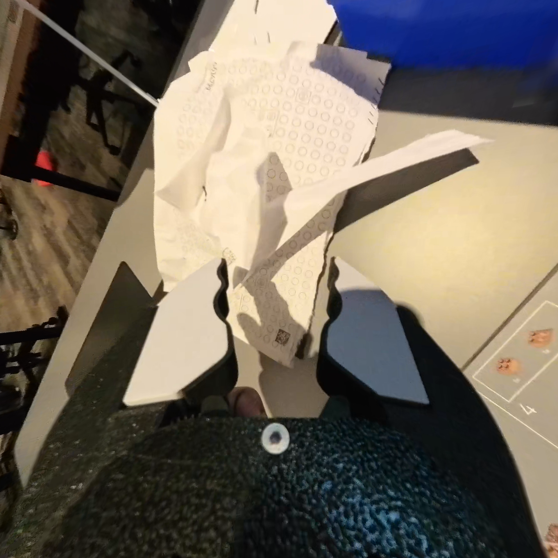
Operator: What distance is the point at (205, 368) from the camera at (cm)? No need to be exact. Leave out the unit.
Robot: 7
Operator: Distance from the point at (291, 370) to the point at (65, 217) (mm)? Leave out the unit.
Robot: 2861
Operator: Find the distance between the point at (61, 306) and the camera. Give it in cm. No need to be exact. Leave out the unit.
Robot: 216
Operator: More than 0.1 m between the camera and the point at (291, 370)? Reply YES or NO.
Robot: YES.
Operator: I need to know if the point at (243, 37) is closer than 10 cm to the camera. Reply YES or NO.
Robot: NO.
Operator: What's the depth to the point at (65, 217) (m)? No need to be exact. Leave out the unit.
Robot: 2.16
